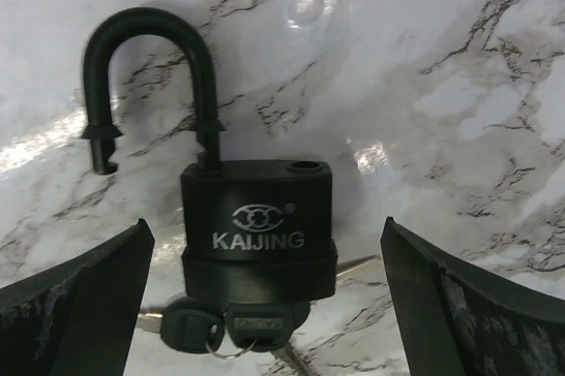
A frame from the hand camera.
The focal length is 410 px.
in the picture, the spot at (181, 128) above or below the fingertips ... Above
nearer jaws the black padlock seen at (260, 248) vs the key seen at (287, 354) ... The black padlock
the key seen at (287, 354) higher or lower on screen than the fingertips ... Lower
